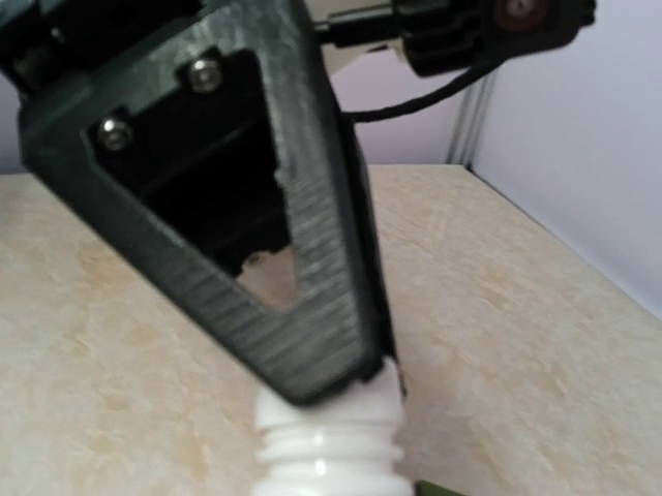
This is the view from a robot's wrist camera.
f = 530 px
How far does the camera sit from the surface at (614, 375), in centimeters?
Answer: 44.8 centimeters
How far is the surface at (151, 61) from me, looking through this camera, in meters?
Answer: 0.096 meters
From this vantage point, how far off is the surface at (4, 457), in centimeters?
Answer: 28.1 centimeters
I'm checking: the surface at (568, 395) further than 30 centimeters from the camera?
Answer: yes
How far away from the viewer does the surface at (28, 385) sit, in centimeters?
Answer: 33.2 centimeters
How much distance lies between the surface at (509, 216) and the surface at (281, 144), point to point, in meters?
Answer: 0.678 meters
